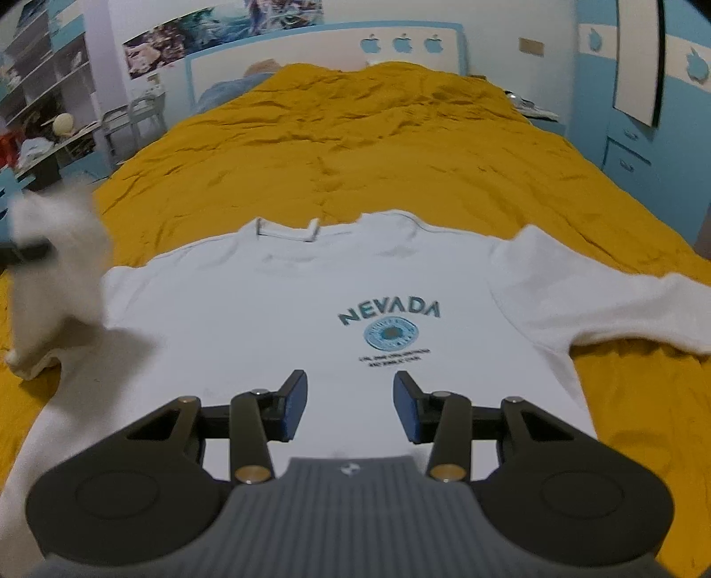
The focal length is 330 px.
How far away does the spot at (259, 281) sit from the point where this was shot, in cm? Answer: 39.1 centimetres
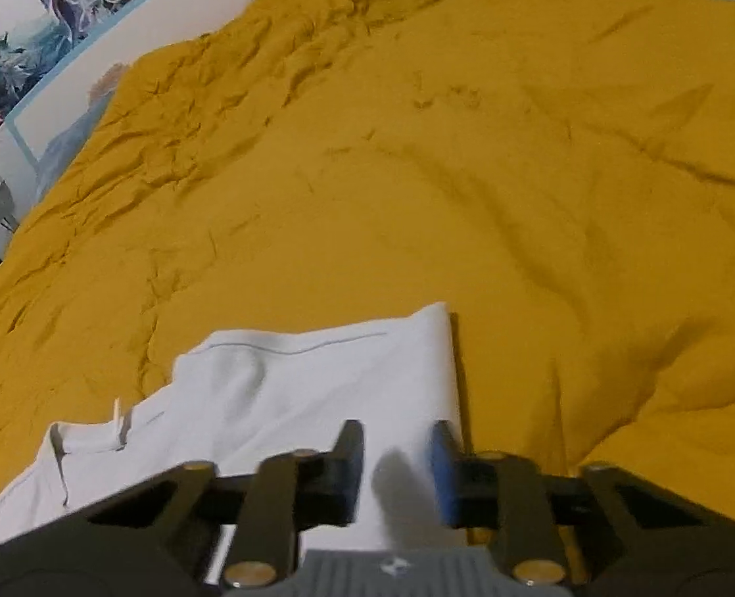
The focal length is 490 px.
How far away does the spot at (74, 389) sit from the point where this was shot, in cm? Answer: 40.9 centimetres
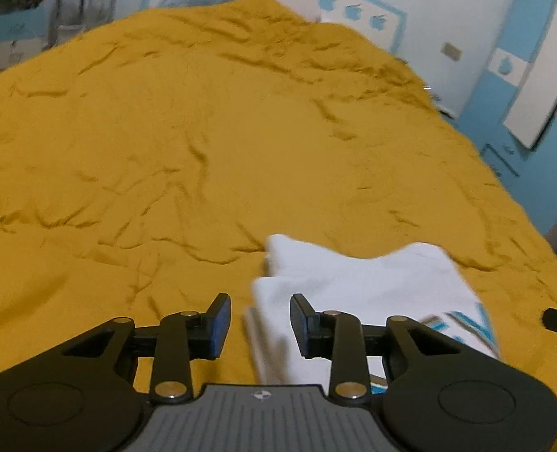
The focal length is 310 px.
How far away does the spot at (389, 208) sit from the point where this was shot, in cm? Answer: 46.1 centimetres
